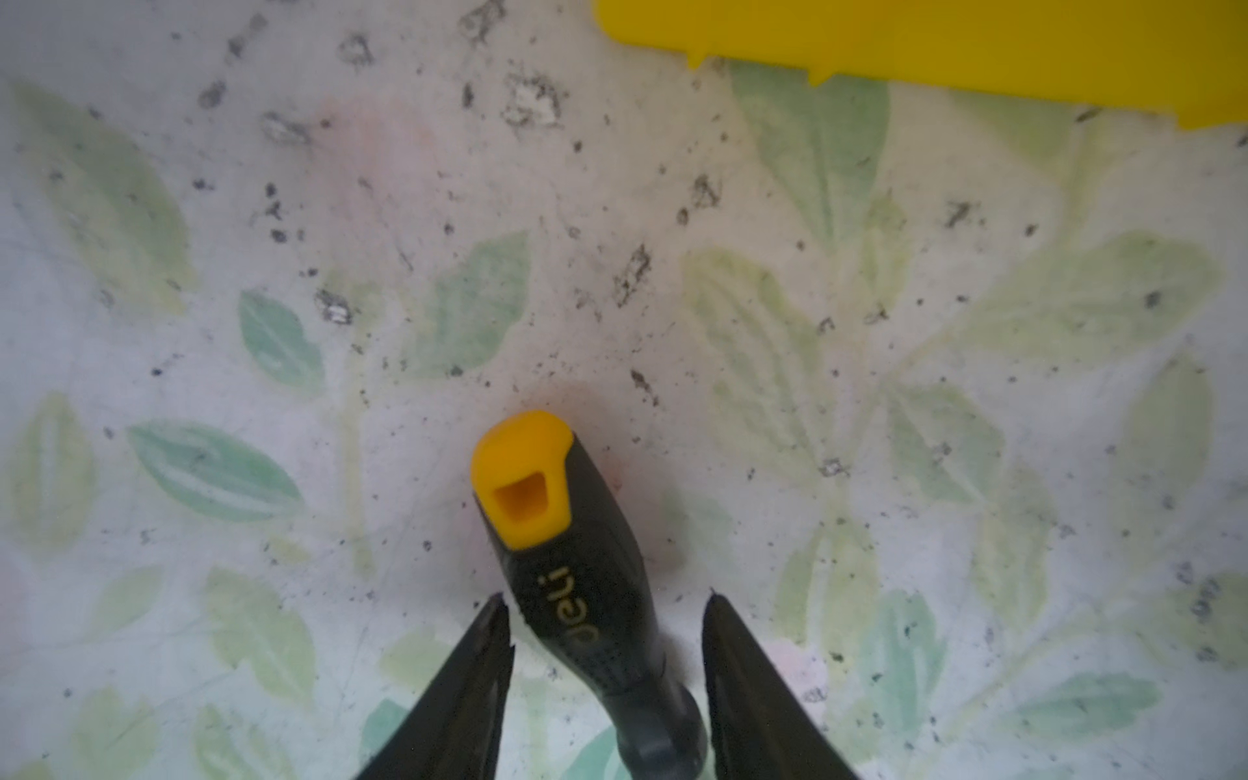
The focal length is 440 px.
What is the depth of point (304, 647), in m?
0.107
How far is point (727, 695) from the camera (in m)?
0.082
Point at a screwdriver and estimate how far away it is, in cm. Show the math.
Position in the image: (574, 574)
Opposite edges: (528, 627), (648, 580)
Size in pixels = sqrt((648 - 528)^2 + (627 - 580)^2) = 129 px
Actual size: about 2.4 cm
Distance = focal length * actual size / size in pixels = 440 * 2.4 / 129 = 8.2 cm
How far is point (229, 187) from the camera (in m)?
0.086
